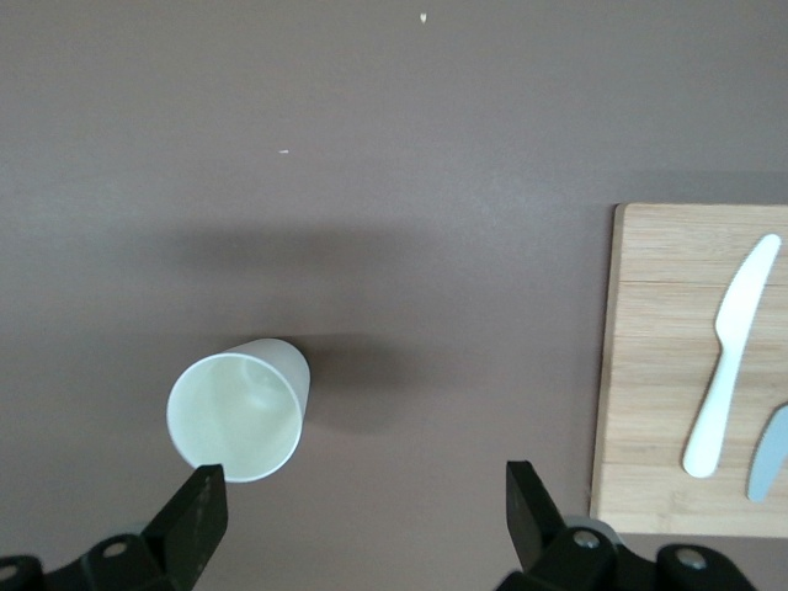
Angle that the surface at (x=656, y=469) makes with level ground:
1°
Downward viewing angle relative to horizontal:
82°
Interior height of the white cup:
7.6 centimetres
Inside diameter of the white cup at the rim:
7.0 centimetres
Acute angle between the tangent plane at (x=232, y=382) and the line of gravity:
9°
